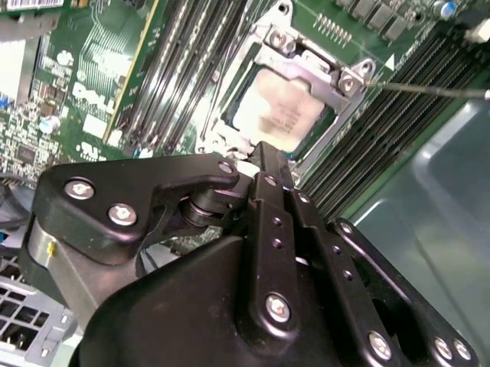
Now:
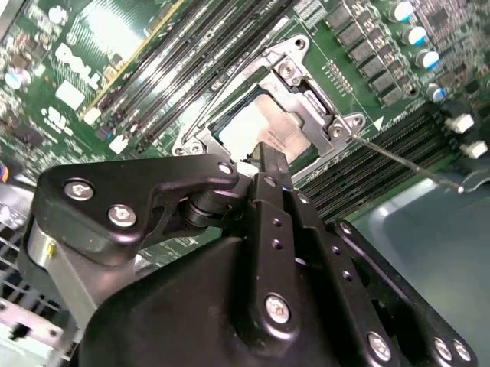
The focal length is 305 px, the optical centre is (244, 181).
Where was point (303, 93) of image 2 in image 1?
[301, 56]
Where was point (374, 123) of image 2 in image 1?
[386, 64]
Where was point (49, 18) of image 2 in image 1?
[59, 63]
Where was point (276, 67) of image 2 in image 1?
[266, 40]
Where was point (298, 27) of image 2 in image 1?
out of view
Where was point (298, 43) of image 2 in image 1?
[281, 9]
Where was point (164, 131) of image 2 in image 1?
[183, 134]
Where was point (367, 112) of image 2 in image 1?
[375, 55]
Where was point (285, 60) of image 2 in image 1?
[273, 29]
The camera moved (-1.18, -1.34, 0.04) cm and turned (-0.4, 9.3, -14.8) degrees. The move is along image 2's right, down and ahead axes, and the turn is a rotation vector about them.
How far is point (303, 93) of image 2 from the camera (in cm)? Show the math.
Match in image 1: (301, 56)
Lens distortion: small
With the camera's turn undone = (301, 56) rotated by (0.4, -9.3, 14.8) degrees = (281, 69)
Disparity in y = 69 - 93 = -24 px
Pixels from centre = 69 - 181 = -112 px
Depth = (focal length * move down - pixels from centre * move ahead) / disparity = (305 * (-1.34) - (-112) * 0.04) / (-24) = (-408.7 - (-4.48)) / (-24) = -404.22 / (-24) = 16.8 cm
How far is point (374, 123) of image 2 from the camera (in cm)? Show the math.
Match in image 1: (386, 64)
Lens distortion: small
With the camera's turn undone = (386, 64) rotated by (0.4, -9.3, 14.8) degrees = (353, 101)
Disparity in y = 101 - 123 = -22 px
Pixels from centre = 101 - 181 = -80 px
Depth = (focal length * move down - pixels from centre * move ahead) / disparity = (305 * (-1.34) - (-80) * 0.04) / (-22) = (-408.7 - (-3.2)) / (-22) = -405.5 / (-22) = 18.4 cm
